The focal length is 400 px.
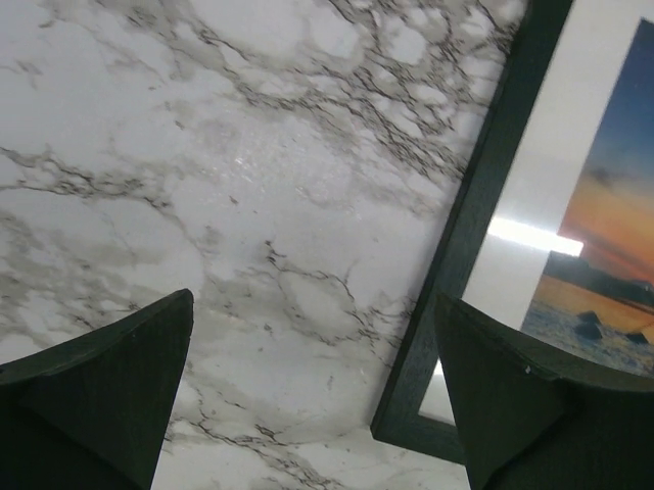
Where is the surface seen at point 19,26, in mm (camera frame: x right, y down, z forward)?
(-177, -128, 226)

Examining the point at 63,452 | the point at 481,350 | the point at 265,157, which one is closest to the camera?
the point at 63,452

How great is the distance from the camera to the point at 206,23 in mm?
232

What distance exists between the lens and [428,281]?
0.250 meters

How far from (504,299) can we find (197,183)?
0.678 feet

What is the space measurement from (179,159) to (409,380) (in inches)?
7.68

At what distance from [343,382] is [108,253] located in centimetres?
16.7

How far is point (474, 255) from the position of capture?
247 millimetres

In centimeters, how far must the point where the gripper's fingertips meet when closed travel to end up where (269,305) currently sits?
10.8

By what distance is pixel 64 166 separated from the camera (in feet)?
0.772

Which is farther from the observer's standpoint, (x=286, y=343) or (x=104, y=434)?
(x=286, y=343)

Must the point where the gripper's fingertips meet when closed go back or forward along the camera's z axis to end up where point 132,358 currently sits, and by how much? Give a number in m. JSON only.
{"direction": "back", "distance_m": 0.046}

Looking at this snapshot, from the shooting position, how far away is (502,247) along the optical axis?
0.255 m

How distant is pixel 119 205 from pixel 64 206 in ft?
0.105

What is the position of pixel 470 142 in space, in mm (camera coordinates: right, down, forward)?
(87, -67, 249)

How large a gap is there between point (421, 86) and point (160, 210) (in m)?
0.175

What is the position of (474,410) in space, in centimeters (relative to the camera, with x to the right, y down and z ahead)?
(3.9, 4.3, 10.7)

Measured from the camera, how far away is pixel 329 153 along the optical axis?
0.244 meters

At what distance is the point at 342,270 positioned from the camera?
0.825 feet

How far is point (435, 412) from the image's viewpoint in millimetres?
263

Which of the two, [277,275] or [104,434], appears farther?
[277,275]

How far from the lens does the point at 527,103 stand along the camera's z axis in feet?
0.785

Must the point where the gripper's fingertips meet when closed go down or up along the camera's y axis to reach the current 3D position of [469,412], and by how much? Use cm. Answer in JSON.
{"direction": "down", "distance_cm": 2.7}

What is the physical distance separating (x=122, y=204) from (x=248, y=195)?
76 mm

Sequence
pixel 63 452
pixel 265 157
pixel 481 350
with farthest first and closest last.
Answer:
pixel 265 157
pixel 481 350
pixel 63 452

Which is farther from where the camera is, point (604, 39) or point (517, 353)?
point (604, 39)

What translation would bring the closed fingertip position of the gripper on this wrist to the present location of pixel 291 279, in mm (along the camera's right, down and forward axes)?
(-17, -1, 101)
